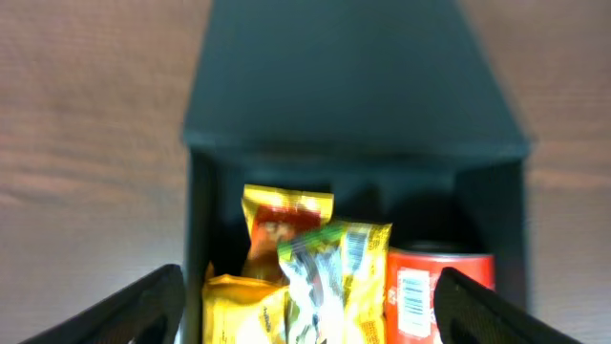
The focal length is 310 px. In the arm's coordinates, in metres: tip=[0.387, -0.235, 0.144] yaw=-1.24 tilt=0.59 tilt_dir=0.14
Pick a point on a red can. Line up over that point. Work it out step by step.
Red can: at (416, 263)
Where the gripper would land: (286, 247)
Error right in the image ~ 0.079 m
Error up in the image ~ -0.009 m
Image right, in the arm's axes = (cos(yaw), sin(yaw)) = (cos(-1.24), sin(-1.24)) = (0.325, -0.946)
Image up, in the arm's axes = (-sin(yaw), cos(yaw)) = (0.946, 0.325)
Move = error right * image right + error up * image up = 0.079 * (0.325, -0.946) + (-0.009) * (0.946, 0.325) = (0.017, -0.078) m
New position = tip + move = (0.387, -0.235) + (0.017, -0.078) = (0.404, -0.313) m
Length of the move = sqrt(0.017**2 + (-0.078)**2) = 0.080 m
Lined up to begin with (within 0.02 m)? 0.080 >= 0.02, so no
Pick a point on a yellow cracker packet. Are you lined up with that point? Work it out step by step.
Yellow cracker packet: at (366, 237)
Where the gripper would land: (286, 247)
Error right in the image ~ 0.053 m
Error up in the image ~ 0.005 m
Image right, in the arm's axes = (cos(yaw), sin(yaw)) = (cos(-1.24), sin(-1.24)) = (0.325, -0.946)
Image up, in the arm's axes = (-sin(yaw), cos(yaw)) = (0.946, 0.325)
Move = error right * image right + error up * image up = 0.053 * (0.325, -0.946) + 0.005 * (0.946, 0.325) = (0.022, -0.049) m
New position = tip + move = (0.387, -0.235) + (0.022, -0.049) = (0.409, -0.284) m
Length of the move = sqrt(0.022**2 + (-0.049)**2) = 0.054 m
Lined up (within 0.02 m)? 0.054 >= 0.02, so no
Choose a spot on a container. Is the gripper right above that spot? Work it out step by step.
Container: at (348, 104)
Where the gripper would land: (286, 247)
Error right in the image ~ 0.031 m
Error up in the image ~ 0.080 m
Image right, in the arm's axes = (cos(yaw), sin(yaw)) = (cos(-1.24), sin(-1.24)) = (0.325, -0.946)
Image up, in the arm's axes = (-sin(yaw), cos(yaw)) = (0.946, 0.325)
Move = error right * image right + error up * image up = 0.031 * (0.325, -0.946) + 0.080 * (0.946, 0.325) = (0.086, -0.003) m
New position = tip + move = (0.387, -0.235) + (0.086, -0.003) = (0.473, -0.238) m
Length of the move = sqrt(0.086**2 + (-0.003)**2) = 0.086 m
Lined up (within 0.02 m)? 0.086 >= 0.02, so no
